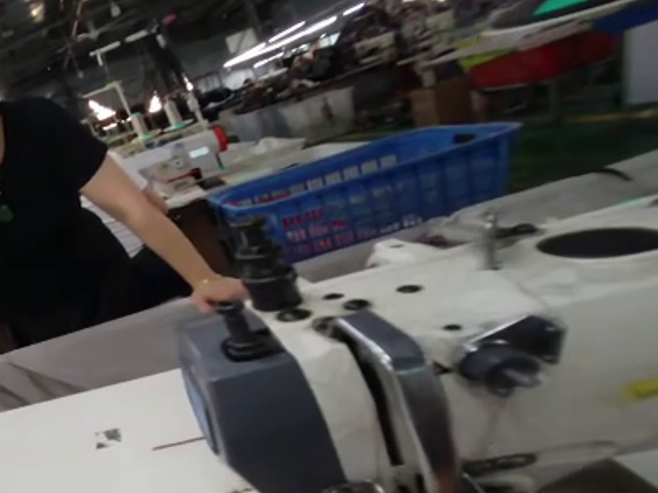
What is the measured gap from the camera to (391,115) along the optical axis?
670.0 cm

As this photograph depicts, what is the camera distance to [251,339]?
0.187 metres

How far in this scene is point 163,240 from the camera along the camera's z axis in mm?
856

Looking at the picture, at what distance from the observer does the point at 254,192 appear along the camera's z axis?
179.8cm

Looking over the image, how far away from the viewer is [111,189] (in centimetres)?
82.2

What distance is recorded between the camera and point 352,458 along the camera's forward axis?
0.192 meters

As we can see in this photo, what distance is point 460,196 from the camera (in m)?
1.764
